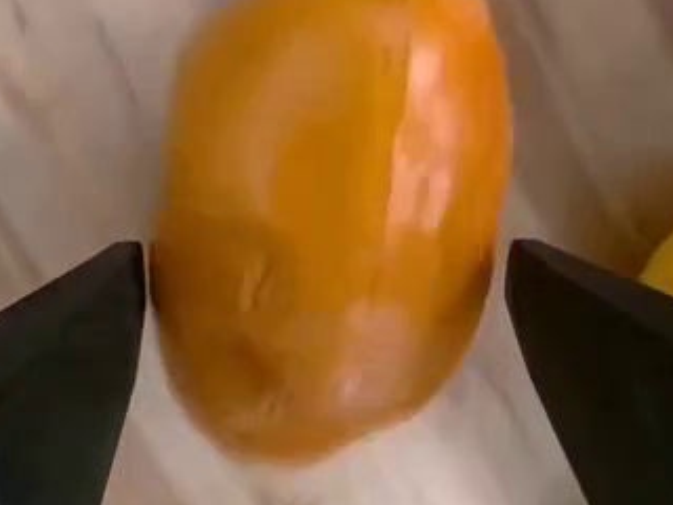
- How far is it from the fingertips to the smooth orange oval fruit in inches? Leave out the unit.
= 0.9
